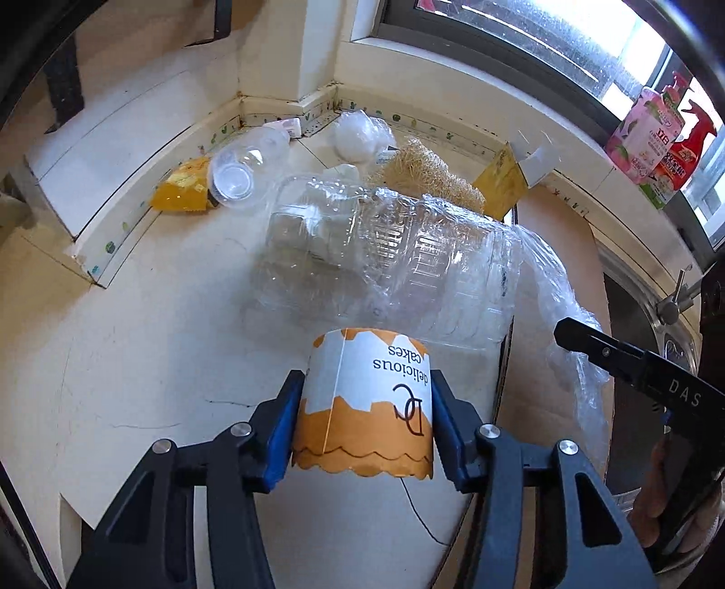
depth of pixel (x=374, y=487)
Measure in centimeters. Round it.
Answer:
14 centimeters
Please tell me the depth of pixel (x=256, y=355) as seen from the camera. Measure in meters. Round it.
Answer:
0.16 meters
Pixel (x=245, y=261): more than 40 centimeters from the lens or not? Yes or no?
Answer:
no
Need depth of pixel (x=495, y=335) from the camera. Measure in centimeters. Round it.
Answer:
18 centimeters
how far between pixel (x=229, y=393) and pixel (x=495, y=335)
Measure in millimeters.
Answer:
182 millimeters
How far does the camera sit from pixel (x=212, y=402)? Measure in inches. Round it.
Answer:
6 inches
